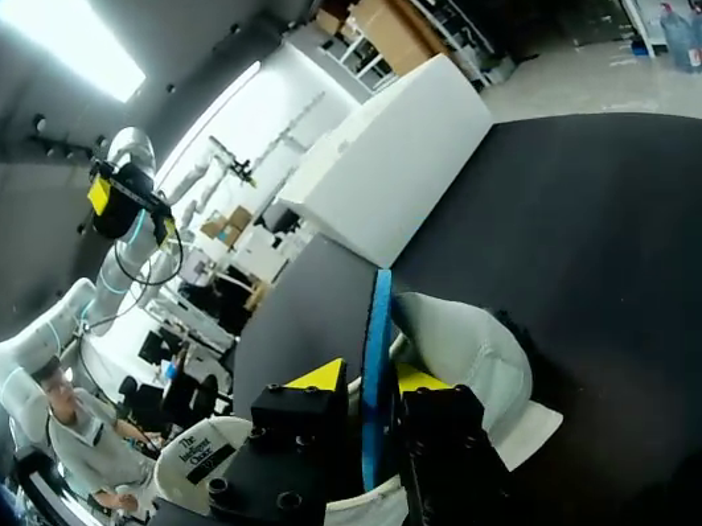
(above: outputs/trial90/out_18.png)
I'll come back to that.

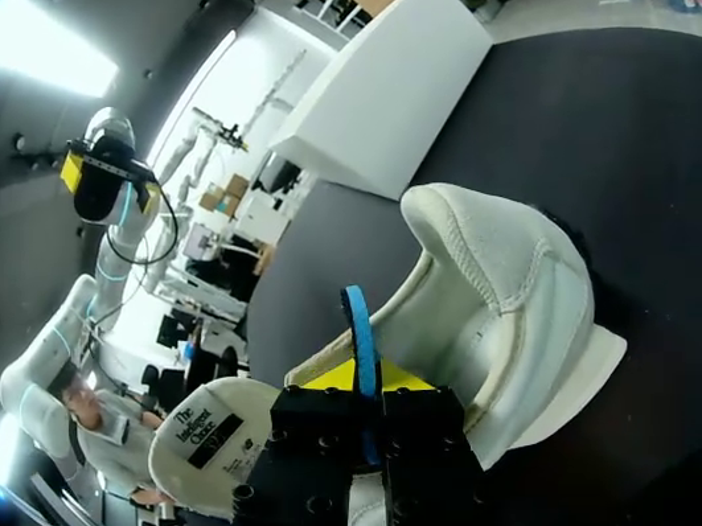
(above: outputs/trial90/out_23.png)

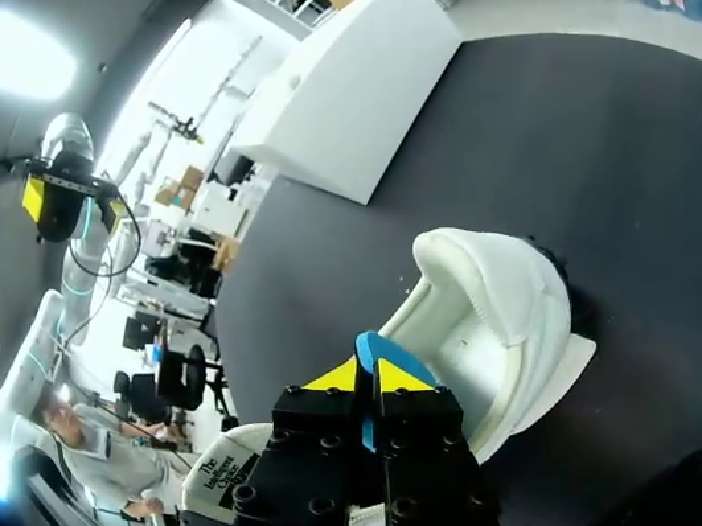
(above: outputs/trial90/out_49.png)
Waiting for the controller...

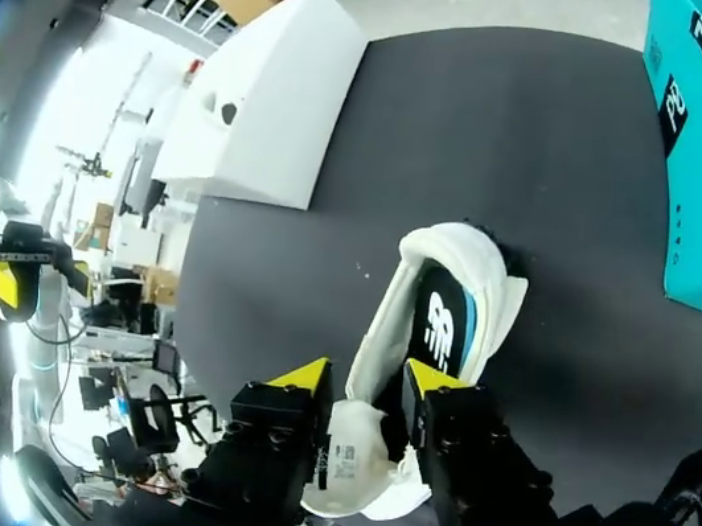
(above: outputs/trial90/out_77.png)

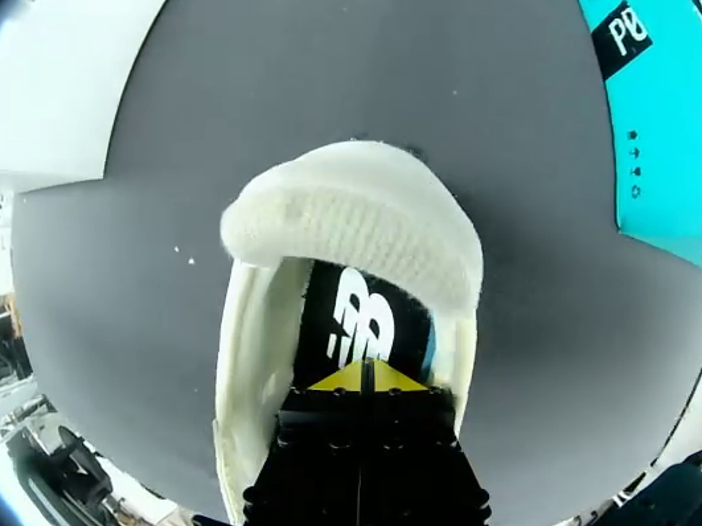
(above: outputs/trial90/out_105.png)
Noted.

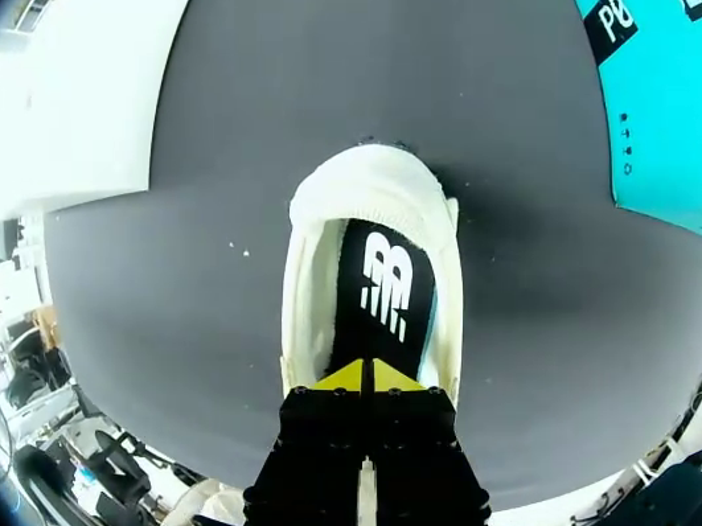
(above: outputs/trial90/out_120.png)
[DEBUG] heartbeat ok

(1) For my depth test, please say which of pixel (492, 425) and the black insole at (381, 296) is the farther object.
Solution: Pixel (492, 425).
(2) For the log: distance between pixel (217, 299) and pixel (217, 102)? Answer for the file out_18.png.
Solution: Approximately 3.1 m.
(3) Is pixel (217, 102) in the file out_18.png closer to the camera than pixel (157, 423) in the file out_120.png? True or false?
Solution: False.
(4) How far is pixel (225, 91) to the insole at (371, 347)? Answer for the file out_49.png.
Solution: Approximately 4.2 m.
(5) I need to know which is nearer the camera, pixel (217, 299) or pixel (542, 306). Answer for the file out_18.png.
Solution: Pixel (542, 306).
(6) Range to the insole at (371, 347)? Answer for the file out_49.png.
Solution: Approximately 0.1 m.
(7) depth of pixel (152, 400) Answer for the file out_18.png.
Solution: Approximately 1.7 m.
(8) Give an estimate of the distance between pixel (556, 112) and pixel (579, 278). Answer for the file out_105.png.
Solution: Approximately 0.1 m.
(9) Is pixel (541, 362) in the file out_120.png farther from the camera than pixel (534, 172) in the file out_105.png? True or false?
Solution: True.
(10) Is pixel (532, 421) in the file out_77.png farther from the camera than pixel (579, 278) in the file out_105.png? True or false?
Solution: True.
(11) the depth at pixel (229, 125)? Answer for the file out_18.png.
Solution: Approximately 3.8 m.
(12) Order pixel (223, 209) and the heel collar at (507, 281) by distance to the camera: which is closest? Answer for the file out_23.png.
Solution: The heel collar at (507, 281).
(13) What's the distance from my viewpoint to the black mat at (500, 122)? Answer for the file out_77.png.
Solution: Approximately 0.2 m.
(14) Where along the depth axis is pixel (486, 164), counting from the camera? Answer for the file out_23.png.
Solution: Approximately 0.2 m.
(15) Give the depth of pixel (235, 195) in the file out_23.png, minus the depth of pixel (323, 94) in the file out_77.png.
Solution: 3.6 m.
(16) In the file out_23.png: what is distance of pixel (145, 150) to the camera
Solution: Approximately 3.3 m.
